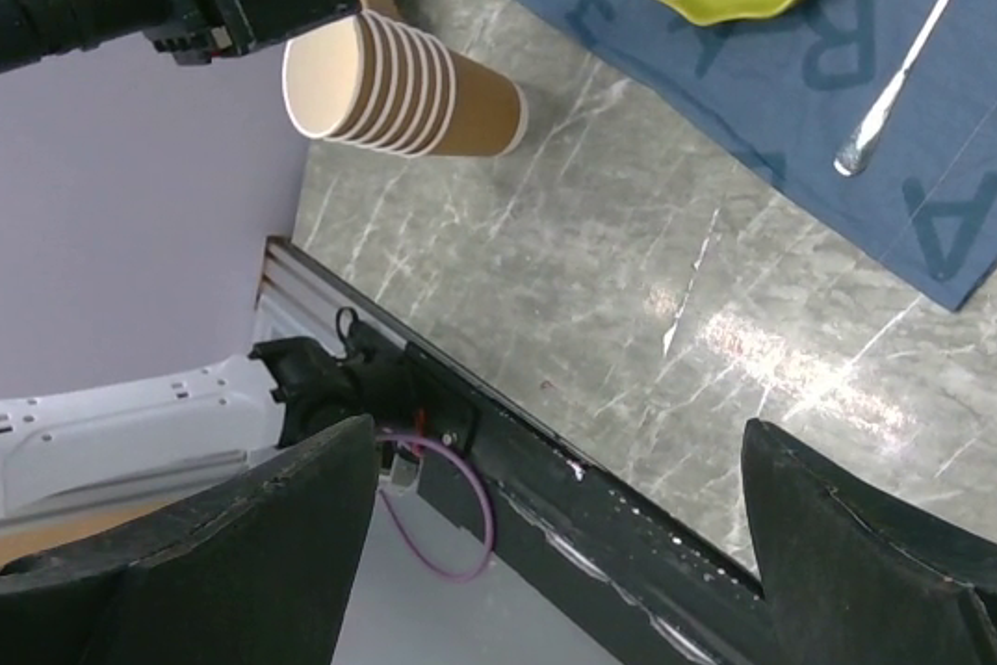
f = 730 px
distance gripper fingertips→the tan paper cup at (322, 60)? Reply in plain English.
Close to 42.7 centimeters.
